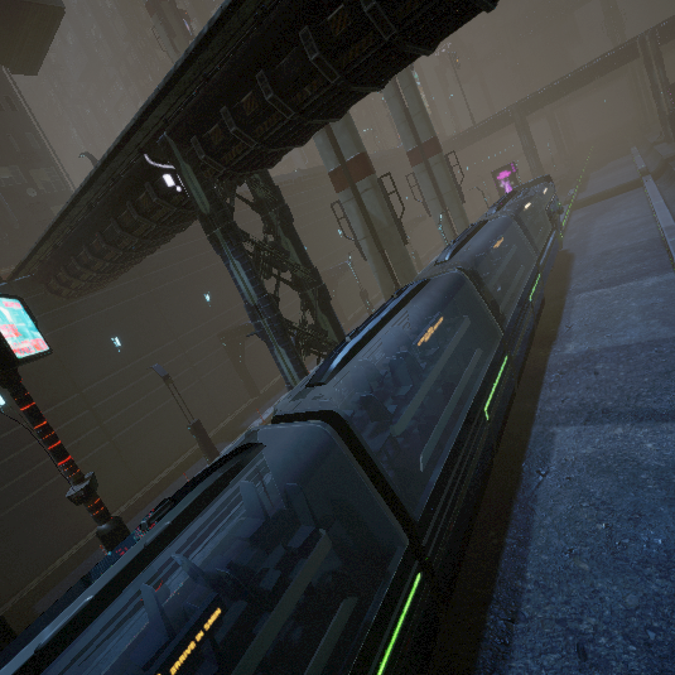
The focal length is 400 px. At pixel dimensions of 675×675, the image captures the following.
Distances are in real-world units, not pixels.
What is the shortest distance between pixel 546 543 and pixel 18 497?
1983cm

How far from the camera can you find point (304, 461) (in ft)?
25.0

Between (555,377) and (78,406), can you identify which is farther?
(78,406)

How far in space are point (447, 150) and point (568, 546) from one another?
58726 millimetres

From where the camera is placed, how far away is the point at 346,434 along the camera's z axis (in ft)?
24.2

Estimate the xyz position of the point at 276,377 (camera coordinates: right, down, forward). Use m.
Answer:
(-4.42, 2.87, 29.03)

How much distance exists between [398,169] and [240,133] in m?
47.1

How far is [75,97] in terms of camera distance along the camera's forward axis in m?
70.2

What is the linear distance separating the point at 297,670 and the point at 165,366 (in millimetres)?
18953

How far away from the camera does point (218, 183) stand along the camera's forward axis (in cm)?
1257

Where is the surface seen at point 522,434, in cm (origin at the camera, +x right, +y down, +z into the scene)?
(610, 319, 1375)

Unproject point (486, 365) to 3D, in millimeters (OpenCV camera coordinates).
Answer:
(4365, 797, 12157)

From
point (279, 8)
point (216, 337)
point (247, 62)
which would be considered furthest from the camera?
point (216, 337)

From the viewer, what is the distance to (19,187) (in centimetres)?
2729

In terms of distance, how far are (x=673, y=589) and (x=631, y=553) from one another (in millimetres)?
936

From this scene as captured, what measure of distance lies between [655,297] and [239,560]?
66.2 ft

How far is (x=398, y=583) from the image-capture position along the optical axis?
6.91 m

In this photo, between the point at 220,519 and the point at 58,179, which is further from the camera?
the point at 58,179

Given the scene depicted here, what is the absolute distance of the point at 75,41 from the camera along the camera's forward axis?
2456 inches

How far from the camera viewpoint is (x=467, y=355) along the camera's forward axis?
13205 millimetres

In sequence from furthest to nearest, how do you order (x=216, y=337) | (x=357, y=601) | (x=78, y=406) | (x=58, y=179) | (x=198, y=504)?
(x=58, y=179)
(x=216, y=337)
(x=78, y=406)
(x=357, y=601)
(x=198, y=504)

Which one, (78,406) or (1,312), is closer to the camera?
(1,312)

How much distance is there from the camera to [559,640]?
7.94 meters
